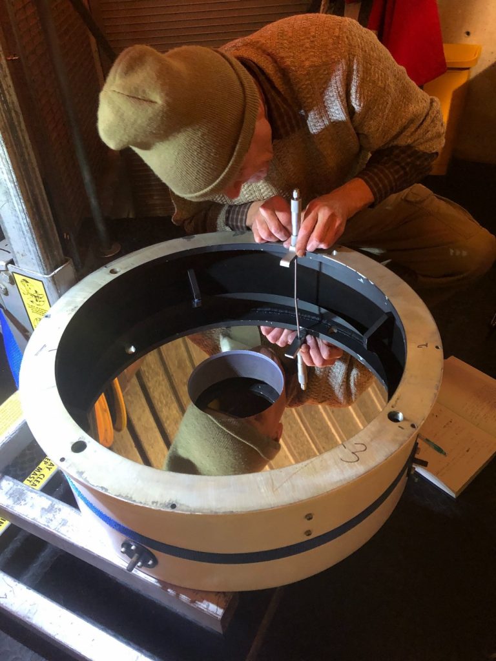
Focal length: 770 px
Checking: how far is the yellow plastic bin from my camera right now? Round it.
approximately 2.6 metres

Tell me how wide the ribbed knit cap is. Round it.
approximately 0.2 metres

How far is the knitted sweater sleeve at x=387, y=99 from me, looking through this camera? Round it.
approximately 1.6 metres

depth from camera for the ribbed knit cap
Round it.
approximately 1.3 metres

